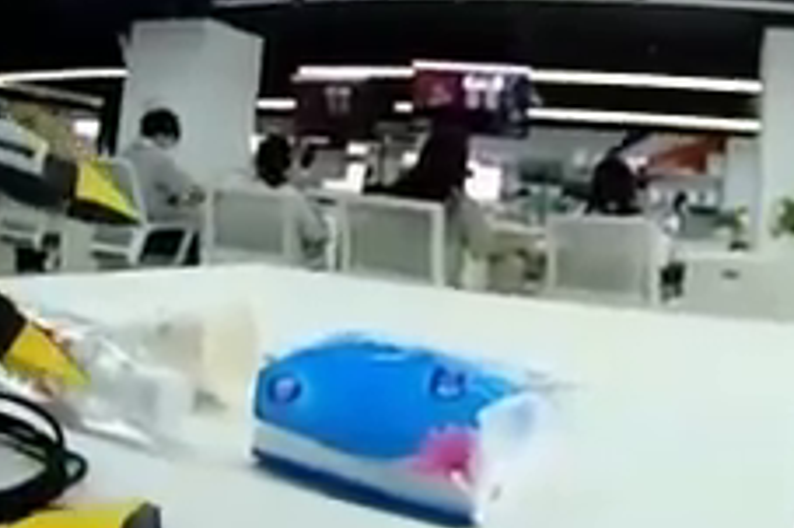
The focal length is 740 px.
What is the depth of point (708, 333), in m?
0.998
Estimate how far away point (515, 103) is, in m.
5.201
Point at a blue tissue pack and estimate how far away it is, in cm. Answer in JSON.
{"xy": [410, 428], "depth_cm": 35.1}
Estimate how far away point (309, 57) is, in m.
5.683
